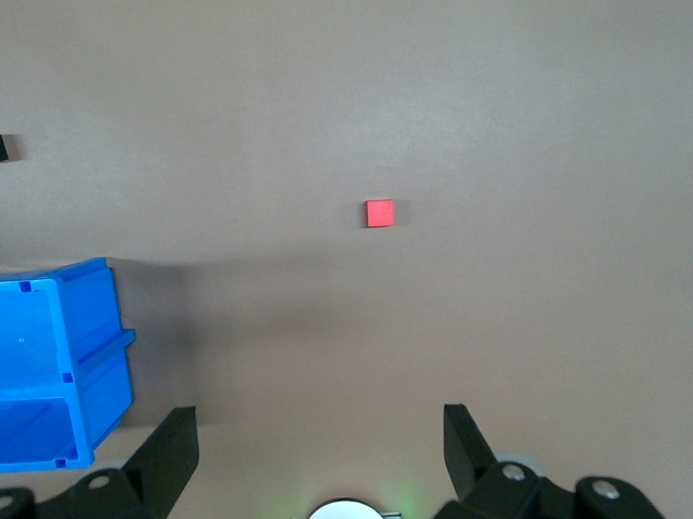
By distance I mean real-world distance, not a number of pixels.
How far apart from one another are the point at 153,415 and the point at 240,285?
267mm

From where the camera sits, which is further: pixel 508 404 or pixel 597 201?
pixel 508 404

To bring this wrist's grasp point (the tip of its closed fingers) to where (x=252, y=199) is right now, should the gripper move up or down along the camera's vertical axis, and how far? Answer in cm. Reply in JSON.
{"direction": "up", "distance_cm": 15.0}

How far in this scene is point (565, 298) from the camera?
636 millimetres

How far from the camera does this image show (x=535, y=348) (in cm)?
65.1

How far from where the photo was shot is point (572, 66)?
0.574 metres

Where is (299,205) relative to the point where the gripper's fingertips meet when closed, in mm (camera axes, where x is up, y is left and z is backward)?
(140, 62, -449)

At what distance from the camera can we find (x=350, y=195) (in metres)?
0.609

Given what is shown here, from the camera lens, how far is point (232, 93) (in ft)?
1.914

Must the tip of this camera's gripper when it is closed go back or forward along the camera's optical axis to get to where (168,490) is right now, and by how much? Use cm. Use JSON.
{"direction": "back", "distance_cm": 3.8}

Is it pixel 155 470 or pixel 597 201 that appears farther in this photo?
pixel 597 201

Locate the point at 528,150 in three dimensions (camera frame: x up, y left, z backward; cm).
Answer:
(15.8, -25.7, -59.5)

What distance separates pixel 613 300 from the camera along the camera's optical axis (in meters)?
0.636

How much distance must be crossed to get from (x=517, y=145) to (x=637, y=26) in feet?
0.715

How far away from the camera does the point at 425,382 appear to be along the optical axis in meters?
0.663

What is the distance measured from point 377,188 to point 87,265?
42.1 cm

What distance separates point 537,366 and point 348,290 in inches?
12.71

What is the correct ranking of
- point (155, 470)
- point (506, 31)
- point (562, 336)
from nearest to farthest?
1. point (155, 470)
2. point (506, 31)
3. point (562, 336)

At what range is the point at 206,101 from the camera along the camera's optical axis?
0.586 metres

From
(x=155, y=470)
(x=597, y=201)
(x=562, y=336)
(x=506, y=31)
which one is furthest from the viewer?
(x=562, y=336)

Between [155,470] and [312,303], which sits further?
[312,303]

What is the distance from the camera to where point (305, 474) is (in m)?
0.695

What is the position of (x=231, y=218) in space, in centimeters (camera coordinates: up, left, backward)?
(6.2, 17.3, -61.6)

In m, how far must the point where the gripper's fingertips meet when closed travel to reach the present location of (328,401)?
0.533

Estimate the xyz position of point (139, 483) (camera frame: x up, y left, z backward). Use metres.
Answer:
(-0.060, 0.057, -0.112)

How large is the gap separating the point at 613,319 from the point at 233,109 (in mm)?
649

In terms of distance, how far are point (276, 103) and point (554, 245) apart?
455mm
